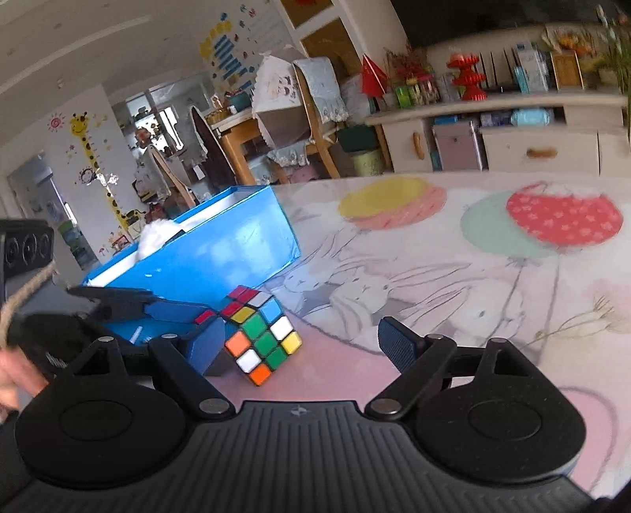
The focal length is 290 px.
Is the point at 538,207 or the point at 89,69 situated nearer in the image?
the point at 538,207

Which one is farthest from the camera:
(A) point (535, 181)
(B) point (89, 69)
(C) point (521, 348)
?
(B) point (89, 69)

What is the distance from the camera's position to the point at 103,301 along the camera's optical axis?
0.187 meters

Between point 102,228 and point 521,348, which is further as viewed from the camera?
point 102,228

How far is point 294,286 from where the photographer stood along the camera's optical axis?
30.8cm

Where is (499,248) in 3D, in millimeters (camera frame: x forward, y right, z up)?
(220, 176, 2)

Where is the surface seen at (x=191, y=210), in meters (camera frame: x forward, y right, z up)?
(0.429, -0.171, 0.061)

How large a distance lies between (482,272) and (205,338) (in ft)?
0.690

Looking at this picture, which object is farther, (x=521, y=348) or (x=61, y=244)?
(x=61, y=244)

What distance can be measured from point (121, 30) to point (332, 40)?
2.321 m

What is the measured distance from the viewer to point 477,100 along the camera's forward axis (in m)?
0.952

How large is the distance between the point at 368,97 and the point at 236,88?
1.642 m

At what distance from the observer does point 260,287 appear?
332 millimetres

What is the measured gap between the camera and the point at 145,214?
3441mm

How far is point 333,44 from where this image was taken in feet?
5.157

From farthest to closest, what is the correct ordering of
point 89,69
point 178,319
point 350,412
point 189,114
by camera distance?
point 89,69, point 189,114, point 178,319, point 350,412

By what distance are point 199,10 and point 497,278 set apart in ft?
11.118

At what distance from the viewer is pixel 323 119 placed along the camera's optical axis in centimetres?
149.2

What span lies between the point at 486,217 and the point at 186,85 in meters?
5.068

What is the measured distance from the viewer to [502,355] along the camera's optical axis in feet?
0.243

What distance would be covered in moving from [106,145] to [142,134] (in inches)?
34.39

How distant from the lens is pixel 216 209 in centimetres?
44.7

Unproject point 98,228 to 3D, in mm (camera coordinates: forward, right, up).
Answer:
(3127, -2639, 285)
